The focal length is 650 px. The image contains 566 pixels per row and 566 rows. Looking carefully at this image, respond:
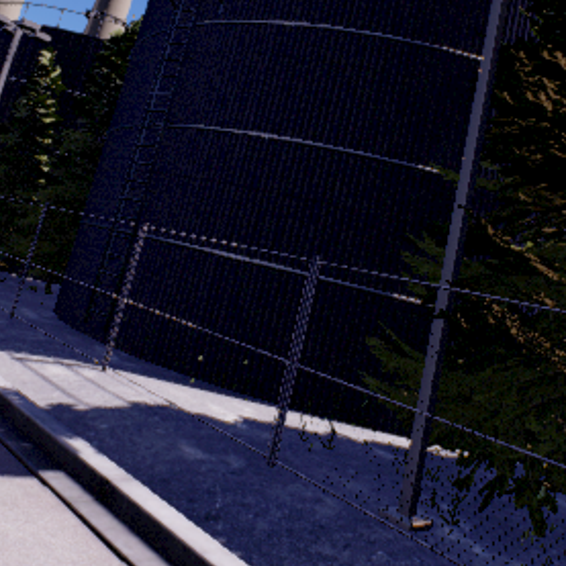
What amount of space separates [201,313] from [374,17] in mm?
8566

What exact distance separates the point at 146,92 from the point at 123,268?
5470 mm

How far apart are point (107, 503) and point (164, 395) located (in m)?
5.92

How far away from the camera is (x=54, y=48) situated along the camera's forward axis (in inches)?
1219

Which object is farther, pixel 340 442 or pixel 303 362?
pixel 303 362

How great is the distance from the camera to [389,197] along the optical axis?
15634 millimetres

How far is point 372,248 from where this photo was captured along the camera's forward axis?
51.3ft

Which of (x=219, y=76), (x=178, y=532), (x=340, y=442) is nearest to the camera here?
(x=178, y=532)

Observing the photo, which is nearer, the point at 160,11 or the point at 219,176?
the point at 219,176

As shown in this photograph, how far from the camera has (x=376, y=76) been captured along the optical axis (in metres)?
15.6

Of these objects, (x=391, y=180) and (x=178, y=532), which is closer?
(x=178, y=532)

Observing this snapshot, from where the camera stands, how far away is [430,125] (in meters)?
15.6

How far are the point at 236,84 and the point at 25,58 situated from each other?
775 inches

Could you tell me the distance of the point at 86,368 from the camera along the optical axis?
14040mm

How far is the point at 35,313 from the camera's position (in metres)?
20.0

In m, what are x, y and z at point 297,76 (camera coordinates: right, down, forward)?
(0.37, -5.30, 15.98)

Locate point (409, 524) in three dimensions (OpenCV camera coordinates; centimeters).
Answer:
(160, 293, 933)

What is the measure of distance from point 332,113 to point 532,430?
29.4 feet

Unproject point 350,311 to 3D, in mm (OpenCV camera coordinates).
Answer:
(1539, 499, 15654)

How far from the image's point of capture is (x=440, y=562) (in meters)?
8.49

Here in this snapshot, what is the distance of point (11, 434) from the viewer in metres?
8.93

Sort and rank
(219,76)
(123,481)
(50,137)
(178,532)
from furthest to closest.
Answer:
(50,137) > (219,76) > (123,481) > (178,532)

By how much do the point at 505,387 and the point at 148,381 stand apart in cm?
741
